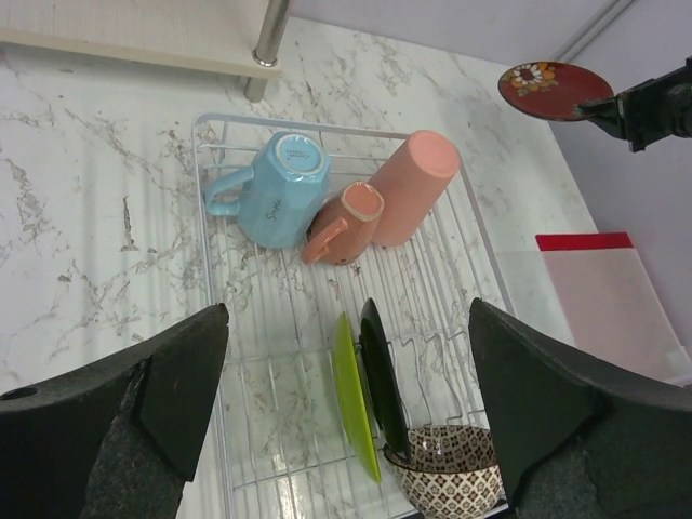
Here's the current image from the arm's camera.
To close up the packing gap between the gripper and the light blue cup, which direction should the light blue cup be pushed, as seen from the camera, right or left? Right.
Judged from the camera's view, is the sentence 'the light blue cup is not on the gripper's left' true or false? False.
